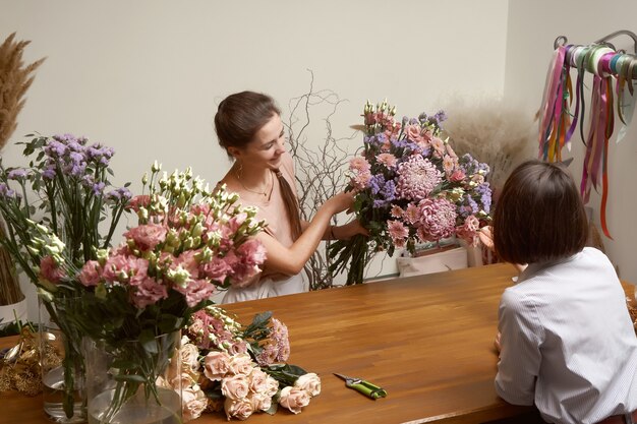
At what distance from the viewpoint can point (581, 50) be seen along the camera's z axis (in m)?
3.44

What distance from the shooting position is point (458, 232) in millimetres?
2516

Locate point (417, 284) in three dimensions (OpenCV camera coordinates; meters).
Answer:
(0.33, 0.24, 2.66)

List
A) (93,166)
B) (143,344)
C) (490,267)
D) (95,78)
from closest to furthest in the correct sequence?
(143,344)
(93,166)
(490,267)
(95,78)

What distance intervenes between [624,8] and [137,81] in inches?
85.9

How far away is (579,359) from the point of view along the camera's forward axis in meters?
1.81

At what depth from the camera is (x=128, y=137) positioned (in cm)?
377

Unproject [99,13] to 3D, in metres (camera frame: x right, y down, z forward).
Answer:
(-0.97, -0.87, 3.57)

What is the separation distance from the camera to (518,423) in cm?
197

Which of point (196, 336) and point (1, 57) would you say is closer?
point (196, 336)

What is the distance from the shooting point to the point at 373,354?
210cm

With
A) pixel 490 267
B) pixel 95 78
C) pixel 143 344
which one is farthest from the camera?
pixel 95 78

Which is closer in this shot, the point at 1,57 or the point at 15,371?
the point at 15,371

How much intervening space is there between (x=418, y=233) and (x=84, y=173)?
112 cm

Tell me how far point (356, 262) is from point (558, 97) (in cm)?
143

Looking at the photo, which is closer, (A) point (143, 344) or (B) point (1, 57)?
(A) point (143, 344)

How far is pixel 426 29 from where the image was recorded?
14.2 feet

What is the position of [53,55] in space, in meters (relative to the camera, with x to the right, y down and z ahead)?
(-1.15, -0.68, 3.53)

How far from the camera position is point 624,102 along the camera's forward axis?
3262 millimetres

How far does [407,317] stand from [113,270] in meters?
1.15

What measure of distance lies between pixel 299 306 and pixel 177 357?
2.90ft

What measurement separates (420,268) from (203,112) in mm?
1325

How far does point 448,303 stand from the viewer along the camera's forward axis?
247 cm
